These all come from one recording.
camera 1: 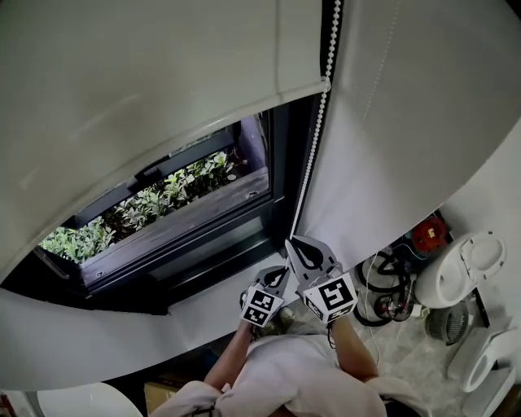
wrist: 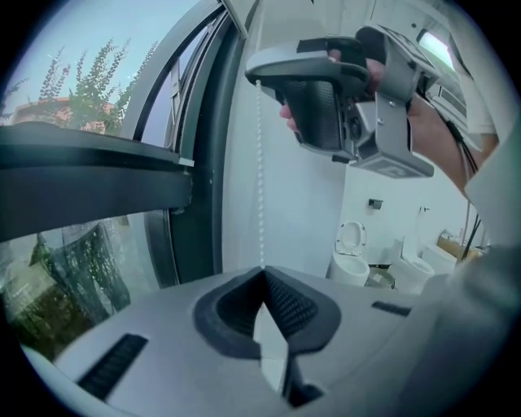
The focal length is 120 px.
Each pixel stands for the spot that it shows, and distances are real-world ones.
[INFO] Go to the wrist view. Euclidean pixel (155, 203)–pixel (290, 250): 0.254 m
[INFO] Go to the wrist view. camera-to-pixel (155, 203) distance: 0.157 m
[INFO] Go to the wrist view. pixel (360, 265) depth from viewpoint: 1.060 m
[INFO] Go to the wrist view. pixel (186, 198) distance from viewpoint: 0.221 m
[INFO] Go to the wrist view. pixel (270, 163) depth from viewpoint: 0.217 m
